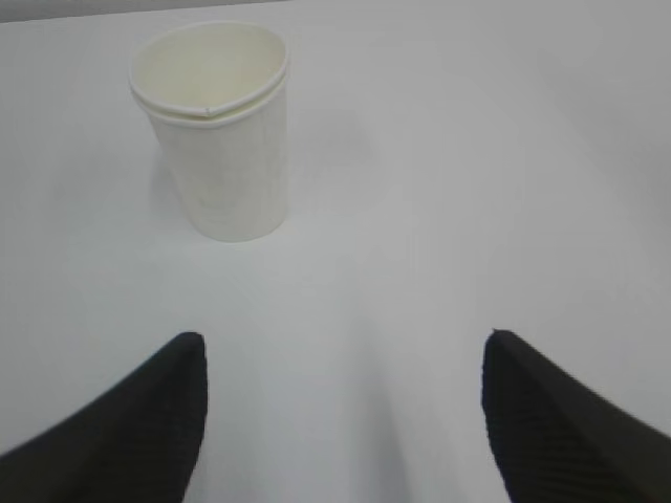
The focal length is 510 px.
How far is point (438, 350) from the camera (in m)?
0.22
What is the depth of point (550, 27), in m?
0.42
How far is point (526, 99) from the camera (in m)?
0.35
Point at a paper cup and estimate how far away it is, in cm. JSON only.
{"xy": [214, 131], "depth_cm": 20.2}
